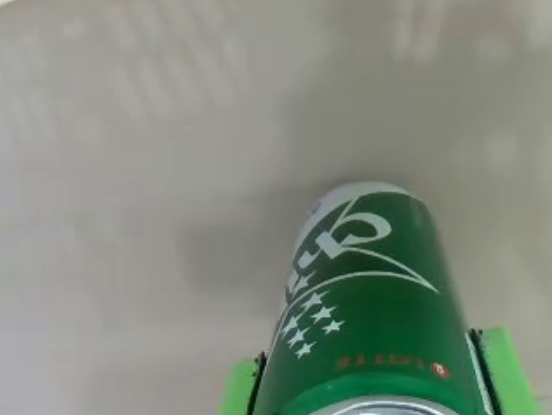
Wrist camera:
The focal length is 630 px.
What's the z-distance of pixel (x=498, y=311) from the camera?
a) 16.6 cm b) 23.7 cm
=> b
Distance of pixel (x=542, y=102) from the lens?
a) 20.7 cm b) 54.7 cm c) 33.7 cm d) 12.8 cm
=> a
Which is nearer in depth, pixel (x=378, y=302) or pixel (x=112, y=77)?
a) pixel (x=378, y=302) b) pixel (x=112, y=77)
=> a
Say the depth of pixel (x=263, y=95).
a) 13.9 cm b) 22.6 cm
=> b
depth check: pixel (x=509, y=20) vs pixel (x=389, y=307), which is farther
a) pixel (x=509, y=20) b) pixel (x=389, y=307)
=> a
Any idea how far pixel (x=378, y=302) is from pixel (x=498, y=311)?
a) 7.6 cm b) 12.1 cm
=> b
